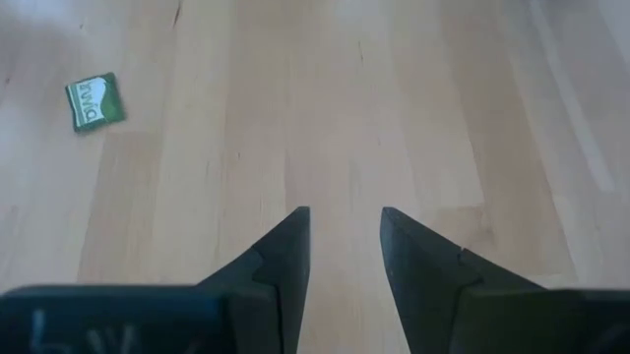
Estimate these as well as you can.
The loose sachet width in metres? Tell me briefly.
0.038 m, roughly.
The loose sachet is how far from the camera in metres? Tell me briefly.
Around 0.258 m.
